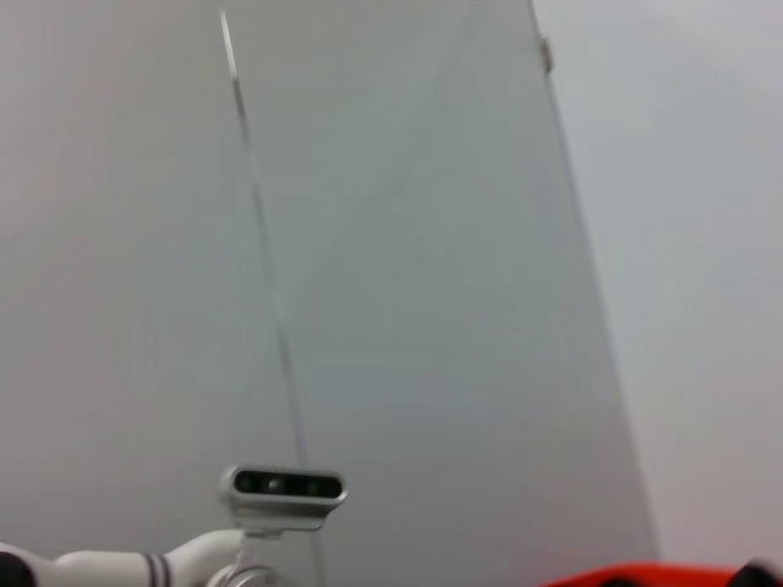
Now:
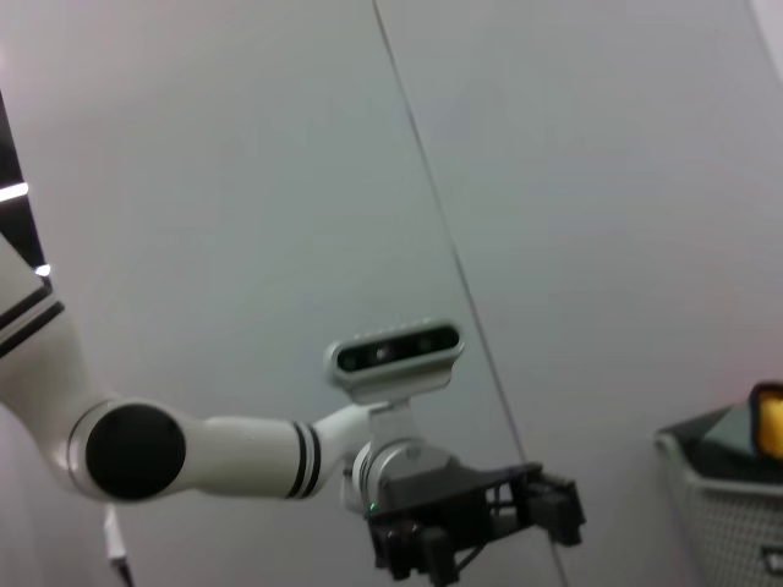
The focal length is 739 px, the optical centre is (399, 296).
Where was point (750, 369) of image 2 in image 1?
[567, 543]
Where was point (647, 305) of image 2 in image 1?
[483, 476]
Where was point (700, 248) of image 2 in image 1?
[532, 426]
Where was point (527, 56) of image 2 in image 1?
[397, 236]
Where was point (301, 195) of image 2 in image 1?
[168, 346]
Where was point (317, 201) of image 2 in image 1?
[183, 353]
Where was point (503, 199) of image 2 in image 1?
[362, 366]
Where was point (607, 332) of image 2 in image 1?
[445, 500]
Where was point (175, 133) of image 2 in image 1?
[46, 275]
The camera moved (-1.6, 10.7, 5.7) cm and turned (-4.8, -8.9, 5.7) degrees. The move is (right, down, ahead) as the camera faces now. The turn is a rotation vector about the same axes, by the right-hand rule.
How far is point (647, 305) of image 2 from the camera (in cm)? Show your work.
Match in image 1: (483, 476)
Lens distortion: small
Without the rotation = (483, 476) rotated by (4.8, 8.9, -5.7) degrees = (615, 401)
Parallax in y = 401 - 305 = 96 px
Pixels from centre = 401 - 296 = 105 px
Depth = (focal length · move down - pixels from centre · move ahead) / parallax = (739 · 10.7 - 105 · 5.7) / 96 = (7907.3 - 598.5) / 96 = 7308.8 / 96 = 76.1 cm
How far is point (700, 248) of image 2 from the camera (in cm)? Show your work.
Match in image 1: (532, 426)
Lens distortion: small
Without the rotation = (532, 426) rotated by (4.8, 8.9, -5.7) degrees = (662, 347)
Parallax in y = 347 - 248 = 99 px
Pixels from centre = 347 - 296 = 51 px
Depth = (focal length · move down - pixels from centre · move ahead) / parallax = (739 · 10.7 - 51 · 5.7) / 99 = (7907.3 - 290.7) / 99 = 7616.6 / 99 = 76.9 cm
